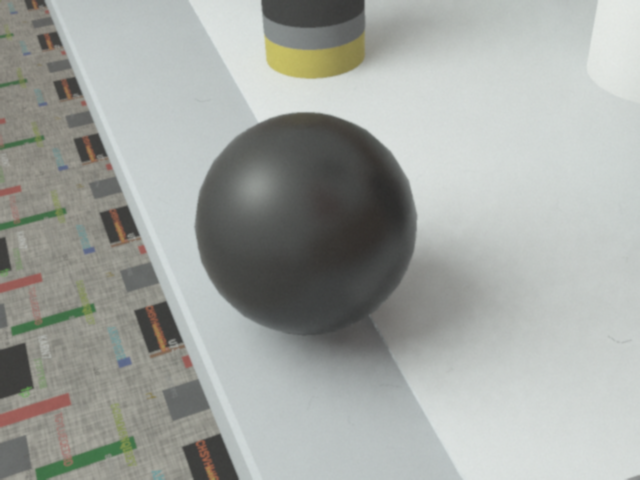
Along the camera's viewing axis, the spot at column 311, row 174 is 219 millimetres out.
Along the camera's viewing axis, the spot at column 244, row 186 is 222 millimetres out.
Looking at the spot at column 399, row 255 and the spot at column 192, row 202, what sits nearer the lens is the spot at column 399, row 255.
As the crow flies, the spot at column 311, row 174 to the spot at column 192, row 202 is 114 millimetres.
